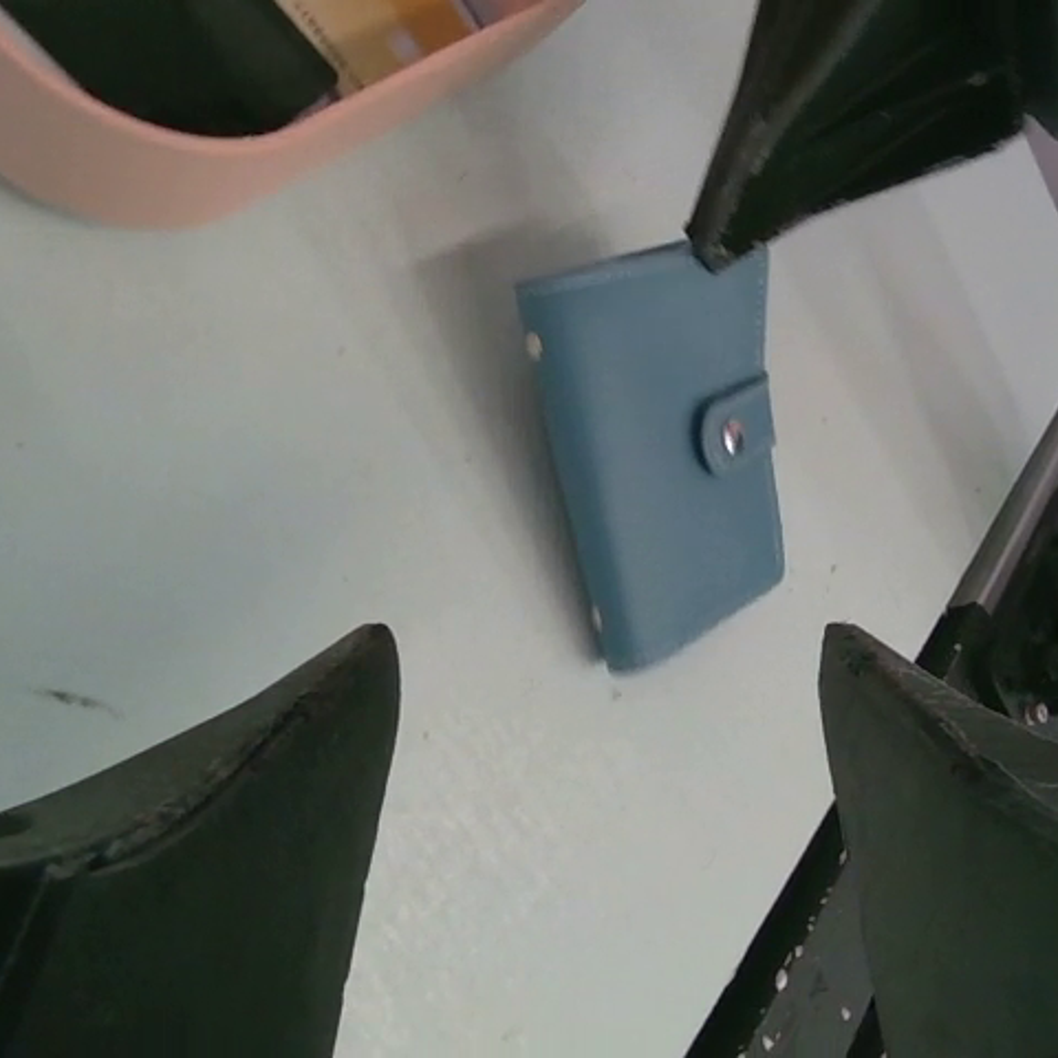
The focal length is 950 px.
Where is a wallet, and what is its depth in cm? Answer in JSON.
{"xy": [642, 325], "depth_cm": 24.0}
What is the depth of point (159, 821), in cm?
7.5
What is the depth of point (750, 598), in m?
0.28
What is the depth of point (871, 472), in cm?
37.6
